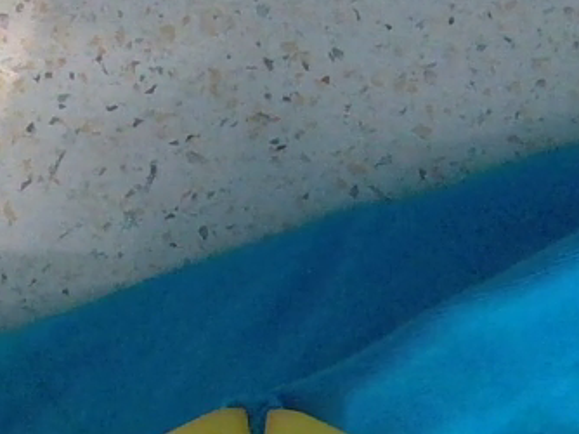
Measured from the camera, the surface at (522, 386) is 17.3 cm away.
Straight-line distance, the surface at (522, 386) to the surface at (266, 160): 8.6 cm.
The distance between the camera and the surface at (94, 410) comes out to 16.4 cm.
Looking through the camera, the surface at (484, 342) is about 16.2 cm away.
Relative to the camera, the surface at (520, 344) sits at a depth of 16.6 cm.
From the surface at (399, 346) to the surface at (536, 230) it is 4.8 cm.
From the lens, the surface at (399, 346) is about 15.8 cm away.
